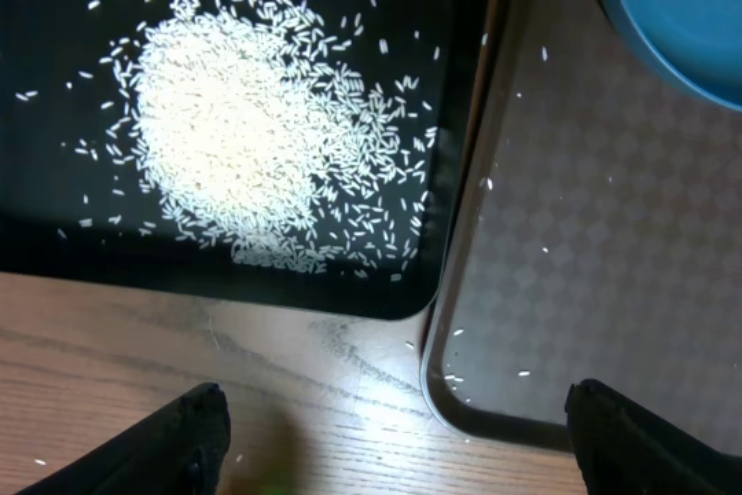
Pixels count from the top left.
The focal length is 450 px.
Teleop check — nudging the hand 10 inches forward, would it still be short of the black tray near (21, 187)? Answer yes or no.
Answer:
no
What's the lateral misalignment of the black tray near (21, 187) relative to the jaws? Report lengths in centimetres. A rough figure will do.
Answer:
21 left
